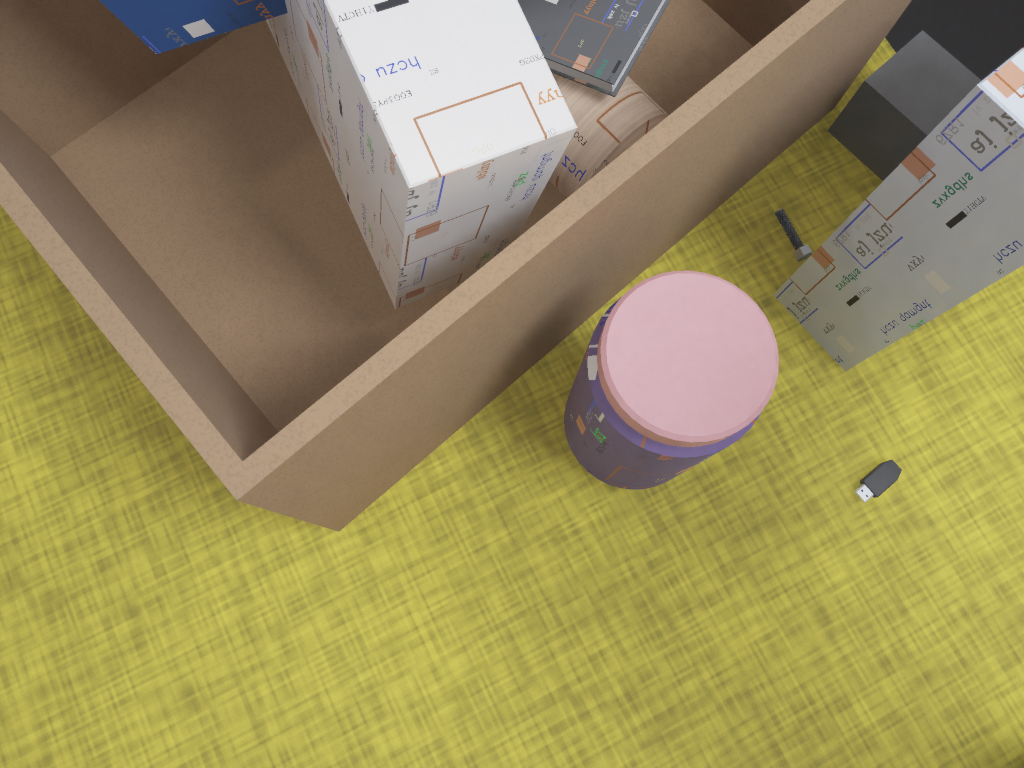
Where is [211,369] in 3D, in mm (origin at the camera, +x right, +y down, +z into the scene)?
(-146, -7, 373)

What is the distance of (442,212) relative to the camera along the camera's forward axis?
0.936 ft

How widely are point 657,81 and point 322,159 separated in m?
0.216

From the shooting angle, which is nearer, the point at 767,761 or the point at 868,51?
the point at 767,761

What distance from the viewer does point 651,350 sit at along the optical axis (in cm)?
30.0

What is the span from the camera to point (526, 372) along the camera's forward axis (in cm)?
44.2

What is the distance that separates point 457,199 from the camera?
27.9 centimetres

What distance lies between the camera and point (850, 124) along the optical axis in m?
0.466

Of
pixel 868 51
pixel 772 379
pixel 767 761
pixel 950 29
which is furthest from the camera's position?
pixel 950 29

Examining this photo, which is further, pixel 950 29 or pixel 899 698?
pixel 950 29

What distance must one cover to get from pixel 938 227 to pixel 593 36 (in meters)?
0.188

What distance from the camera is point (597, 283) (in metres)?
0.392

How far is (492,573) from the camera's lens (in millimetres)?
414

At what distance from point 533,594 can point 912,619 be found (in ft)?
0.669

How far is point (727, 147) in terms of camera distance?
1.183ft

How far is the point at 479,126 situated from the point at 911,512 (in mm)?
329

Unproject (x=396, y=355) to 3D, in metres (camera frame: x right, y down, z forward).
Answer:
(-0.040, -0.010, 0.266)
